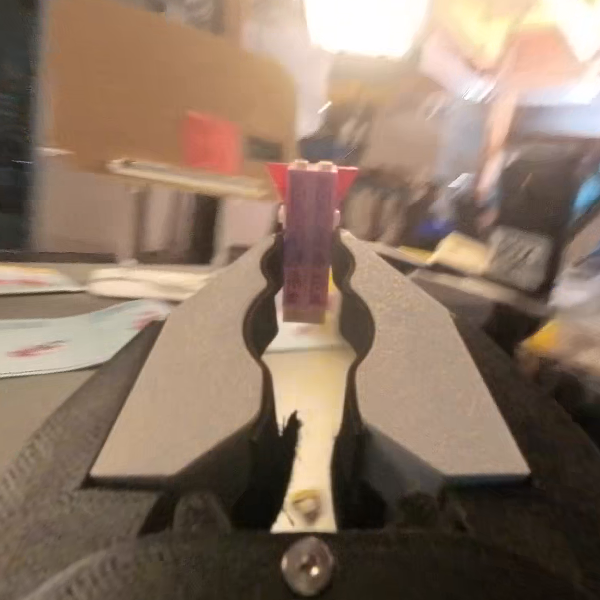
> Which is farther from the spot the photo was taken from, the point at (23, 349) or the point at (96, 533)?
the point at (23, 349)
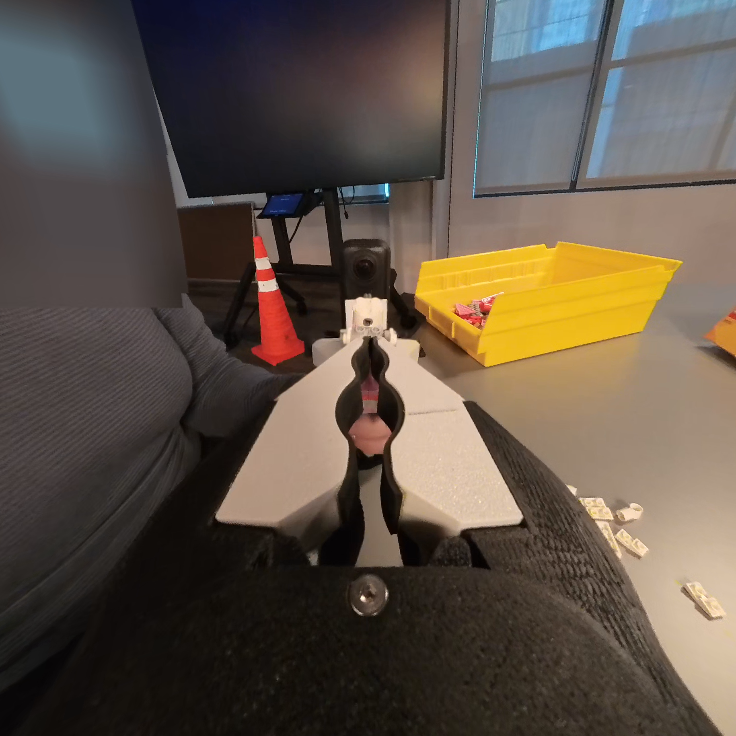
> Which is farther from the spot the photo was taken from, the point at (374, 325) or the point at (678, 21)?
the point at (678, 21)
